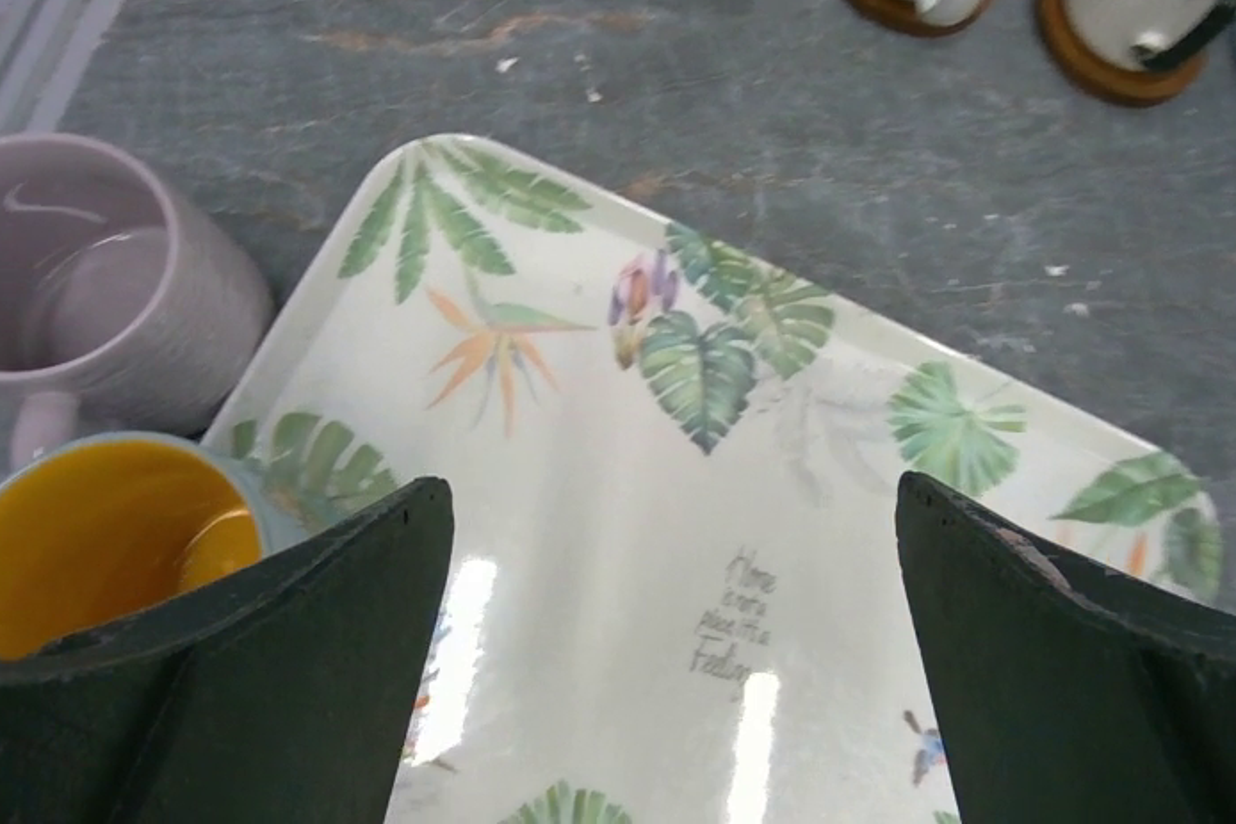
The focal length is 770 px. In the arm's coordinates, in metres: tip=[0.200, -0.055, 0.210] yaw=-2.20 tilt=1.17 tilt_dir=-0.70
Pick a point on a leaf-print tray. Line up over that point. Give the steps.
Leaf-print tray: at (670, 415)
Where the gripper would land: (598, 567)
Gap right in the image ≈ 0.032 m
Gap up in the image ≈ 0.069 m
Image right, in the arm's axes = (cos(yaw), sin(yaw)) = (cos(-2.20), sin(-2.20)) = (-0.589, -0.808)
Image up, in the arm's axes = (-sin(yaw), cos(yaw)) = (0.808, -0.589)
Move = gap right · image right + gap up · image up = 0.032 · (-0.589, -0.808) + 0.069 · (0.808, -0.589) = (0.037, -0.066) m
Target = tip + move = (0.200, -0.055) + (0.037, -0.066) = (0.237, -0.121) m
Length of the move = √(0.037² + (-0.066)²) = 0.076 m
Lined up to begin with (within 0.02 m)? 0.076 ≥ 0.02, so no
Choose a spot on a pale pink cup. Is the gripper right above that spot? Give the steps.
Pale pink cup: at (93, 308)
Where the gripper would land: (598, 567)
Gap right in the image ≈ -0.219 m
Gap up in the image ≈ 0.107 m
Image right, in the arm's axes = (cos(yaw), sin(yaw)) = (cos(-2.20), sin(-2.20)) = (-0.589, -0.808)
Image up, in the arm's axes = (-sin(yaw), cos(yaw)) = (0.808, -0.589)
Move = gap right · image right + gap up · image up = -0.219 · (-0.589, -0.808) + 0.107 · (0.808, -0.589) = (0.215, 0.114) m
Target = tip + move = (0.200, -0.055) + (0.215, 0.114) = (0.415, 0.059) m
Length of the move = √(0.215² + 0.114²) = 0.243 m
Lined up (within 0.02 m)? 0.243 ≥ 0.02, so no
